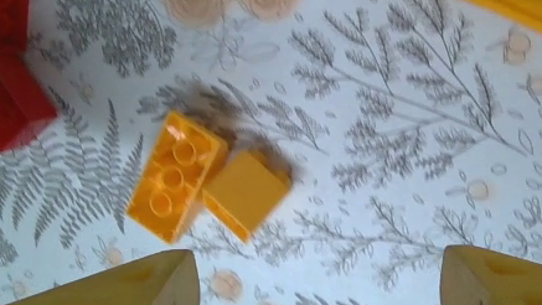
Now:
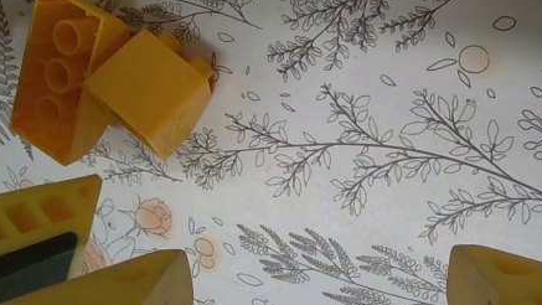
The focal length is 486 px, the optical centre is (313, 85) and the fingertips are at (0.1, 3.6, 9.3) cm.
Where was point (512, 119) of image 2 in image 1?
[501, 231]
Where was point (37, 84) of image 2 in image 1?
[154, 183]
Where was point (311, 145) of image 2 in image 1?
[359, 239]
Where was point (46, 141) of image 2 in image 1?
[155, 225]
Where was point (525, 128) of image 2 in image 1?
[509, 238]
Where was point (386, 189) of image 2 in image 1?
[412, 273]
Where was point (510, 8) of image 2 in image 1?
[502, 159]
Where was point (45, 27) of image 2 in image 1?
[168, 143]
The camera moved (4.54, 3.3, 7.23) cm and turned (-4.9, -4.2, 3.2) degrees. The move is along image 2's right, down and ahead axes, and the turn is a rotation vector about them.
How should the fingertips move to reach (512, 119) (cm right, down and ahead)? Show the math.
Match in image 1: (501, 231)
Lens distortion: small
Without the rotation = (501, 231) rotated by (4.9, 4.2, -3.2) degrees = (546, 179)
Disparity in y = 179 - 119 = 60 px
Pixels from centre = 179 - 85 = 94 px
Depth = (focal length * move down - pixels from centre * move ahead) / disparity = (486 * 3.3 - 94 * 7.23) / 60 = (1603.8 - 679.62) / 60 = 924.18 / 60 = 15.4 cm
Right of the camera = (x - centre x) * depth / focal length = (512 - 313) * 15.4 / 486 = 6.3 cm
Down from the camera = (y - centre y) * depth / focal length = (119 - 85) * 15.4 / 486 = 1.1 cm
From the fingertips = (right, down, depth) - fingertips = (6.3, 1.1, 15.4) - (0.1, 3.6, 9.3) = (6.2, -2.5, 6.1) cm
If I closed now, would that point be between the fingertips? no
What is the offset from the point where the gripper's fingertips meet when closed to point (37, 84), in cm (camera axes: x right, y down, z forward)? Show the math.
Match in image 1: (154, 183)
Lens distortion: small
Without the rotation = (154, 183) rotated by (4.9, 4.2, -3.2) degrees = (199, 146)
Disparity in x = 199 - 37 = 162 px
Pixels from centre = 199 - 313 = -114 px
Depth = (focal length * move right - pixels from centre * move ahead) / disparity = (486 * 4.54 - (-114) * 7.23) / 162 = (2206.44 - (-824.22)) / 162 = 3030.66 / 162 = 18.7 cm
Right of the camera = (x - centre x) * depth / focal length = (37 - 313) * 18.7 / 486 = -10.6 cm
Down from the camera = (y - centre y) * depth / focal length = (84 - 85) * 18.7 / 486 = 0.0 cm
From the fingertips = (right, down, depth) - fingertips = (-10.6, 0.0, 18.7) - (0.1, 3.6, 9.3) = (-10.7, -3.6, 9.4) cm
If I closed now, would that point be between the fingertips? no
